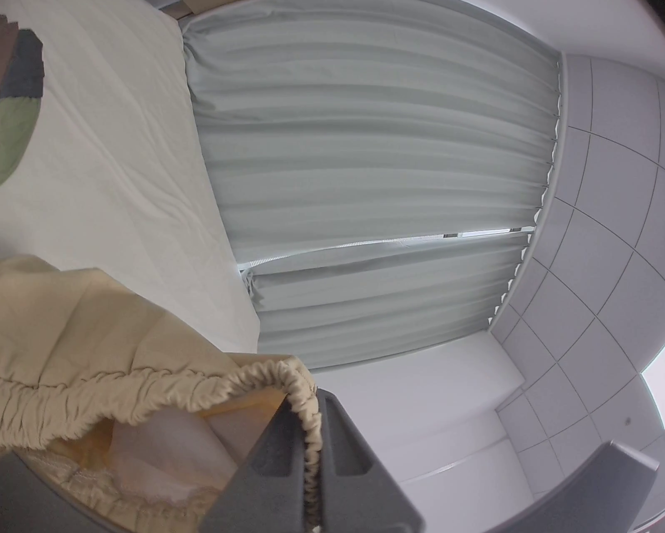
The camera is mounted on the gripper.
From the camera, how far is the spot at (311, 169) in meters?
about 1.09 meters

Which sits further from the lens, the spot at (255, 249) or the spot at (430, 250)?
the spot at (430, 250)

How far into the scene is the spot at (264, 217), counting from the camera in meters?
about 1.19 meters

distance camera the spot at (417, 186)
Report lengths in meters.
about 1.25 meters

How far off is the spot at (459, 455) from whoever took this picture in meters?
about 1.65 meters

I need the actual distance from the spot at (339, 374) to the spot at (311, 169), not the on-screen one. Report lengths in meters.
about 1.86 meters

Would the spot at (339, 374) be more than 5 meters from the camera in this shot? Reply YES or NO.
NO

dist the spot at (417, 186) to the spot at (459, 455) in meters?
about 2.65 meters

